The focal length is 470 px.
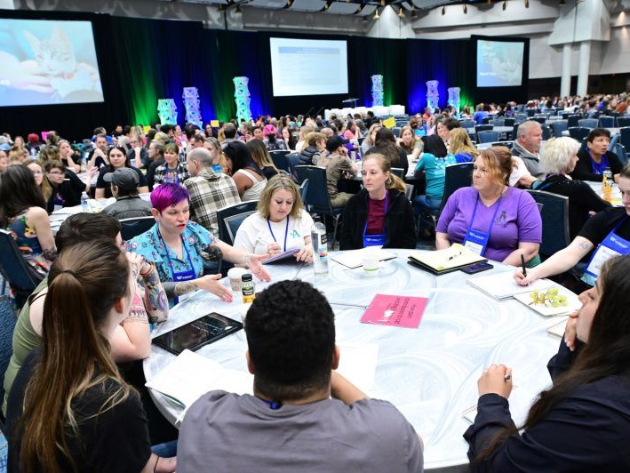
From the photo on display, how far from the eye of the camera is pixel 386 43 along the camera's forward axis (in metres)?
20.7

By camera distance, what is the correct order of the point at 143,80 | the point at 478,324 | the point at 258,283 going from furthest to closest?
the point at 143,80
the point at 258,283
the point at 478,324

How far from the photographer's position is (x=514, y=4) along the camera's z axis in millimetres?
22562

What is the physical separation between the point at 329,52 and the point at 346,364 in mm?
18998

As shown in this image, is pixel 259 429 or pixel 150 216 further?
pixel 150 216

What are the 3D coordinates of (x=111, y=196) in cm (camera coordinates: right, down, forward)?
(-242, -48, 556)

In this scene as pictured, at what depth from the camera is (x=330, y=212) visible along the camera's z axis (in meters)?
5.28

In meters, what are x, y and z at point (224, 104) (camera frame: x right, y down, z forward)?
(-3.14, -4.57, 16.12)

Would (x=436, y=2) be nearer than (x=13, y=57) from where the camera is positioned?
No

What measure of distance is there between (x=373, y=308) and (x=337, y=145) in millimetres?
3995

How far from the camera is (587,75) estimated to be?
2286 cm

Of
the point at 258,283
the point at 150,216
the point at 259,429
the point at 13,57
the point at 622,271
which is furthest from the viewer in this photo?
the point at 13,57

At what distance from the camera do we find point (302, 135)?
815cm

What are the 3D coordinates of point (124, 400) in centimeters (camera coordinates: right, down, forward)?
(-46, 40, 114)

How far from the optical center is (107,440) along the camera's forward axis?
1.12 meters

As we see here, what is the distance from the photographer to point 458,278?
7.31ft

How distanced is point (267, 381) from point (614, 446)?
696mm

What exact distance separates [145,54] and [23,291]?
1255 cm

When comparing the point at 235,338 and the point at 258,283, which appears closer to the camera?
the point at 235,338

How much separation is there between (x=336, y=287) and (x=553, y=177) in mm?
2132

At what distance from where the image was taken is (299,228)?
2.96 m

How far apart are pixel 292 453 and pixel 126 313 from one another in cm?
85

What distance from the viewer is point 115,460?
1133 mm
